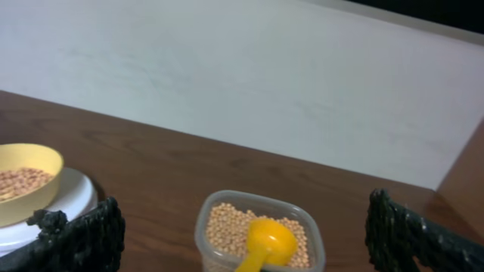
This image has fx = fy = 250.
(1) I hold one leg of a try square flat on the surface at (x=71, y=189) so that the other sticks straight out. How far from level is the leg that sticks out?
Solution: 83°.
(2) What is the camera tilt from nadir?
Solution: 65°.
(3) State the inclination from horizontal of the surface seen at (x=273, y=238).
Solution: 4°.
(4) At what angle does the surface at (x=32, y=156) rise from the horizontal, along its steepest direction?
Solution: 76°.
